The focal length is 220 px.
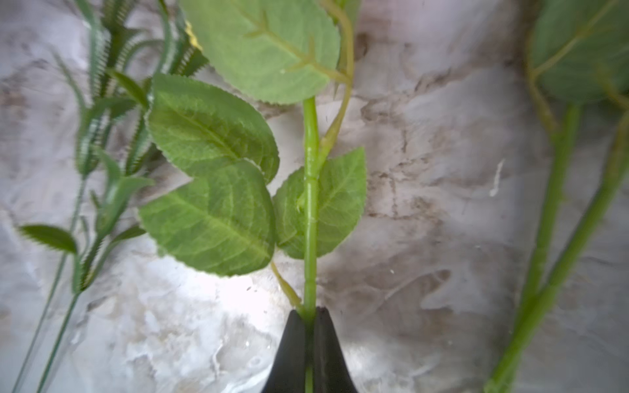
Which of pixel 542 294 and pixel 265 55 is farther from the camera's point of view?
pixel 542 294

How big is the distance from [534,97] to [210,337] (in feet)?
0.64

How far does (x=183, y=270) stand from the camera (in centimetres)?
12.6

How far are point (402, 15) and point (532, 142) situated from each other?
0.09 metres

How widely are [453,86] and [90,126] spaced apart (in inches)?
7.29

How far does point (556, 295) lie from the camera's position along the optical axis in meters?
0.09

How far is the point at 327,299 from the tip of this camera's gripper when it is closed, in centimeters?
2.1

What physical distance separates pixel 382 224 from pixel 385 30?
9.3 cm

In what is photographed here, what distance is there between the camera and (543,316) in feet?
0.31

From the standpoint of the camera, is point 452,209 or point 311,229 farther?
point 452,209

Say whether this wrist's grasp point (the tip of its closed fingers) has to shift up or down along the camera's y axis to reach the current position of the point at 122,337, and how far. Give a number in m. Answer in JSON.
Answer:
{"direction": "down", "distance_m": 0.028}

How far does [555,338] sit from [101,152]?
22.9 centimetres

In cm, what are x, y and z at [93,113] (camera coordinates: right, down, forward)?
(-11.1, -3.9, 11.3)

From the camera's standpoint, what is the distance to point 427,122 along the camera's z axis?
11.0cm

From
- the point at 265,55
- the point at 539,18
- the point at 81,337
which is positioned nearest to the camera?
the point at 265,55

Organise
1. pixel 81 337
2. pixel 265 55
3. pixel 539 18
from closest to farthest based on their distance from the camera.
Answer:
pixel 265 55
pixel 539 18
pixel 81 337

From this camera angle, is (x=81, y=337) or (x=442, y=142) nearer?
(x=442, y=142)

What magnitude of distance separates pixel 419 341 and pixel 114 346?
17.2 cm

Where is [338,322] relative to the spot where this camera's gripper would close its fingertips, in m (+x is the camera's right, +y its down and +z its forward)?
(0.014, 0.010, 0.018)

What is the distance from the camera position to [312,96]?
0.237ft

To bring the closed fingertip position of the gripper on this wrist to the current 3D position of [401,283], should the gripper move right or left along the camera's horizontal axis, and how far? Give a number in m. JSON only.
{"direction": "right", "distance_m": 0.045}

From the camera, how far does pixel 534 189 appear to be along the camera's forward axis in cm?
10.3

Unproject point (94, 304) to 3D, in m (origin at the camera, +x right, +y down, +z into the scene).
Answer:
(-0.131, 0.062, 0.134)

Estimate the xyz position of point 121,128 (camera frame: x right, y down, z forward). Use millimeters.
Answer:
(-115, -38, 134)

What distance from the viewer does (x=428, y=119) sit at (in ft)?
0.36

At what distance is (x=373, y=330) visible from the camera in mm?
111

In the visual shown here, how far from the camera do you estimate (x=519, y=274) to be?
0.10m
